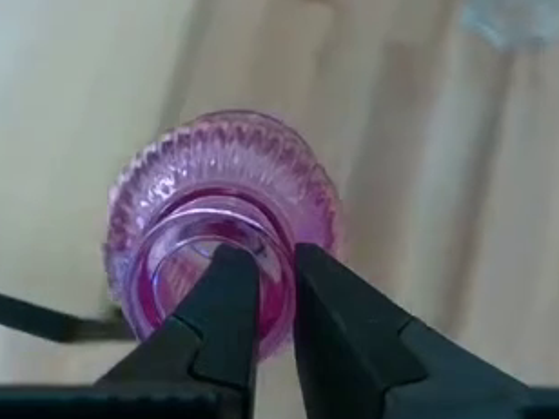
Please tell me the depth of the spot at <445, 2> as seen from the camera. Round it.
About 42 centimeters.
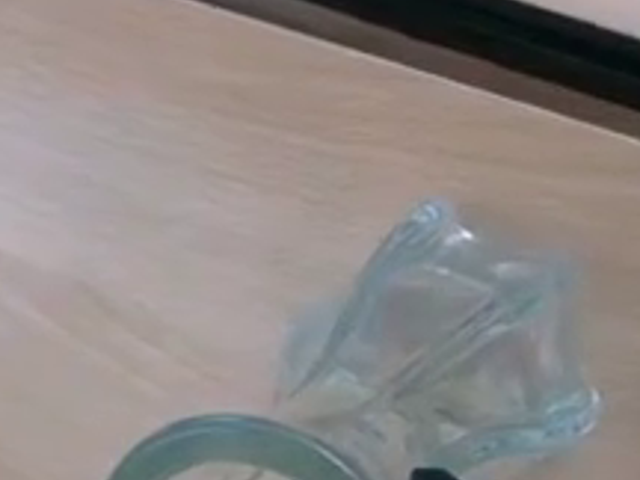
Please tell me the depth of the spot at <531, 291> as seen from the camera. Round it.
About 22 centimeters.
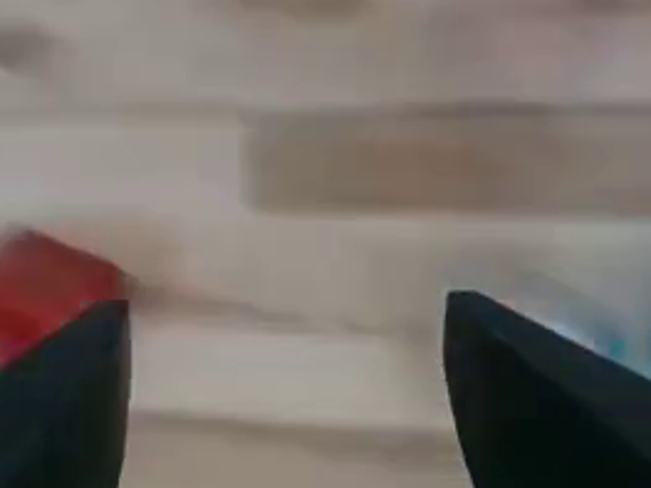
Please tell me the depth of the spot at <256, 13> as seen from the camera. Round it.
About 31 centimeters.
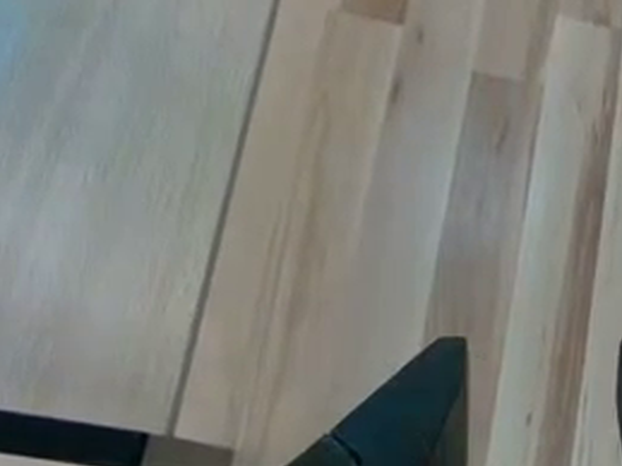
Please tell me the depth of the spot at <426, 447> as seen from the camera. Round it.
About 7 centimeters.
